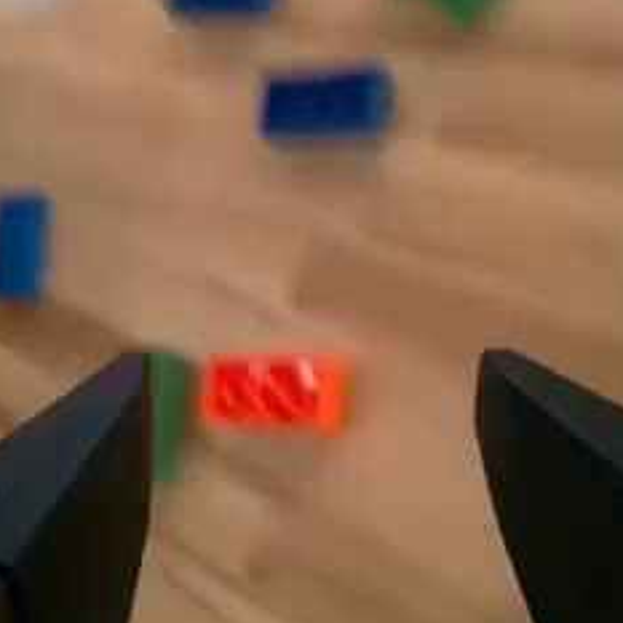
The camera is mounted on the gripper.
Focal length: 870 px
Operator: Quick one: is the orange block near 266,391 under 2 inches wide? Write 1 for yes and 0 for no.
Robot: 1
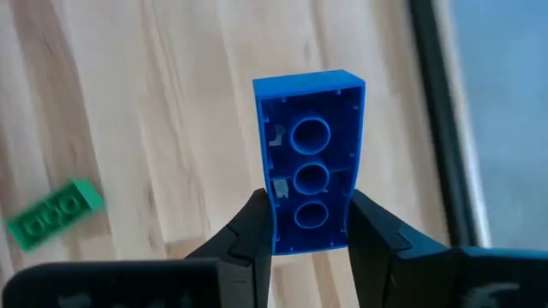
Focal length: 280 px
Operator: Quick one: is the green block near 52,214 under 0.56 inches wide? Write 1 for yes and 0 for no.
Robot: 0
